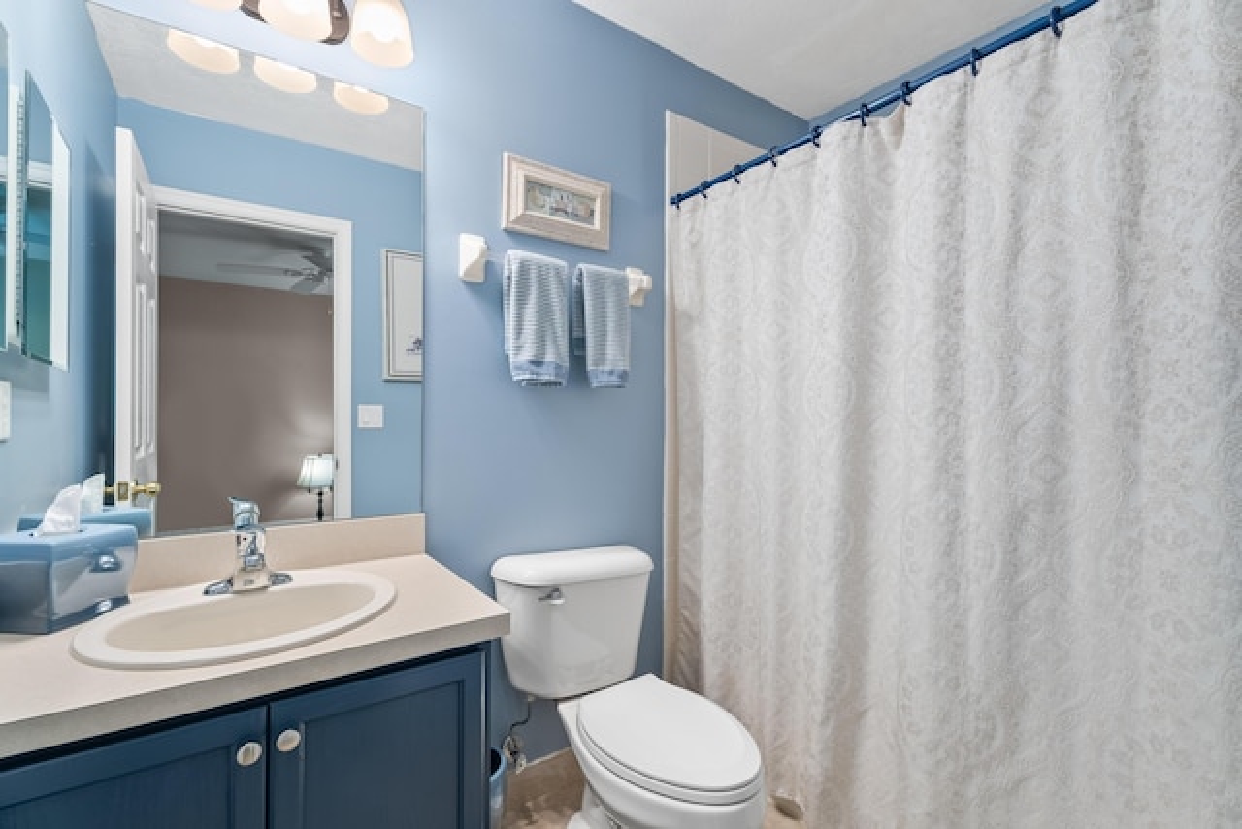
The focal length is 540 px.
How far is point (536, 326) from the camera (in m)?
1.477
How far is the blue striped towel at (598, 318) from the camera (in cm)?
160.4
